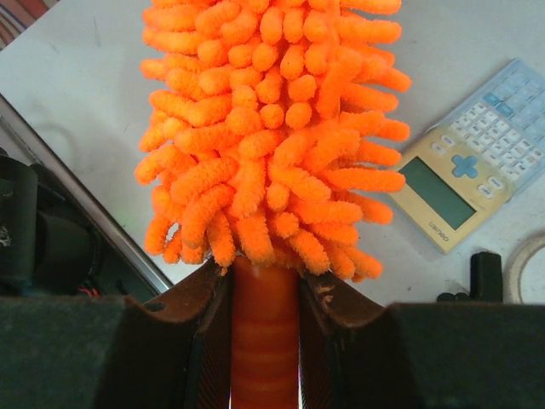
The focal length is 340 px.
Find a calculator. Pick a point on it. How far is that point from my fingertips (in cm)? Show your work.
Where the fingertips would meet: pixel (268, 247), depth ≈ 14.9 cm
Calculator: pixel (479, 157), depth ≈ 25.7 cm
Ahead = object depth - fingertip depth = 25.7 - 14.9 = 10.8 cm
Right of the fingertips ≈ 16.1 cm
Down from the fingertips ≈ -5.6 cm
Straight-line distance = √(ahead² + right² + down²) = √(10.8² + 16.1² + (-5.6)²) = 20.2 cm
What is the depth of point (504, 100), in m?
0.27
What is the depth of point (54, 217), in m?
0.25
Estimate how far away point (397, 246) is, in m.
0.26
